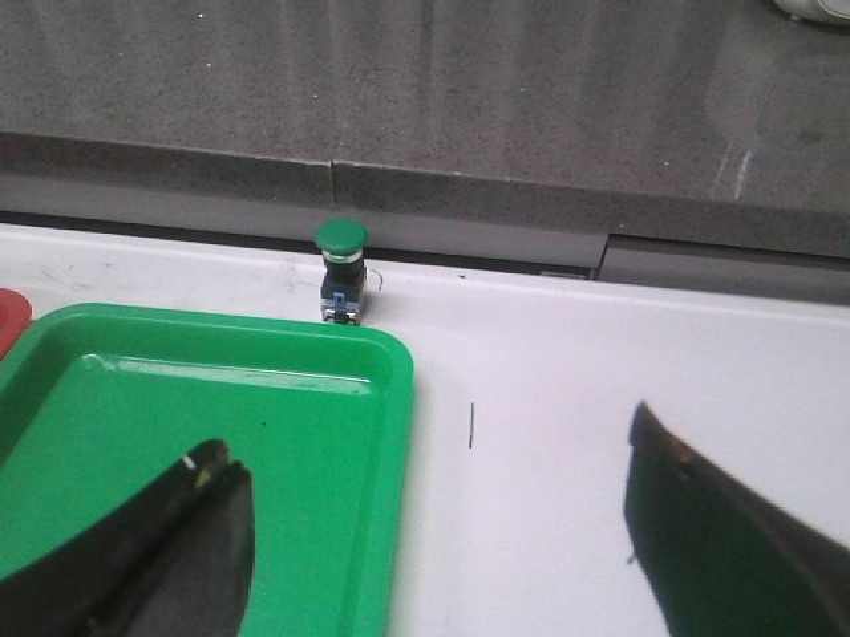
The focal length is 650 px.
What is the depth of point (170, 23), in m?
0.691
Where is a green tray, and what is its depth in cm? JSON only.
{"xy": [113, 388], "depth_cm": 44.5}
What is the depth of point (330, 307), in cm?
49.4
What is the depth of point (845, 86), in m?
0.667
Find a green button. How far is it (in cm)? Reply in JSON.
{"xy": [340, 238], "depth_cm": 46.6}
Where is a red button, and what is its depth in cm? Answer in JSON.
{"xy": [21, 315], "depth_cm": 45.3}
